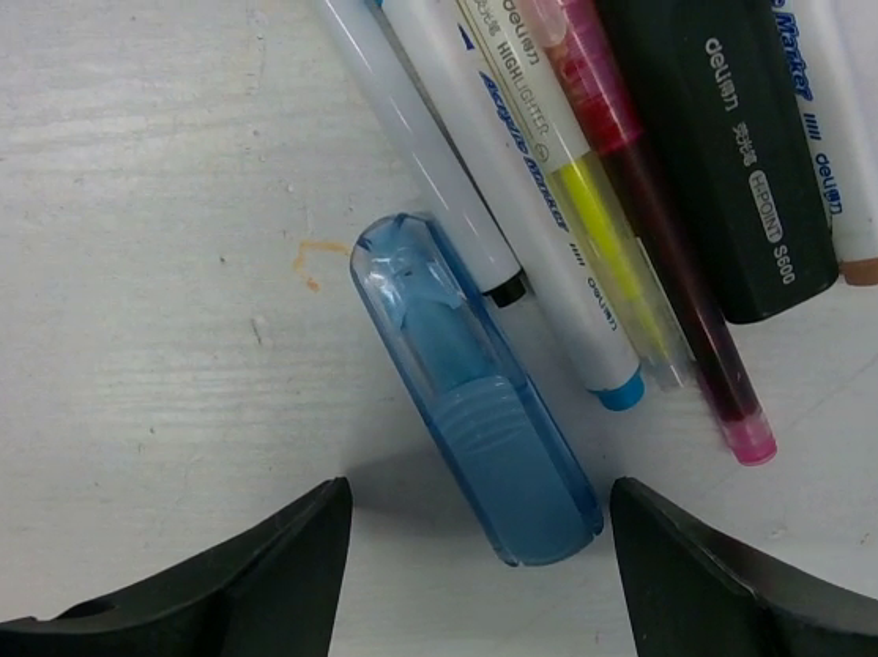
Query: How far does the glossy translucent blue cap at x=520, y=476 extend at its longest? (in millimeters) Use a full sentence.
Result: The length of the glossy translucent blue cap at x=520, y=476 is about 83 millimeters.
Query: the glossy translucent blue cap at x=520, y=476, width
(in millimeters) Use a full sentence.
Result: The glossy translucent blue cap at x=520, y=476 has a width of 23 millimeters.
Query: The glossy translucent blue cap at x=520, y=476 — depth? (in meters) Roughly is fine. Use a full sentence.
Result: The distance between the lens and the glossy translucent blue cap at x=520, y=476 is 0.13 meters.
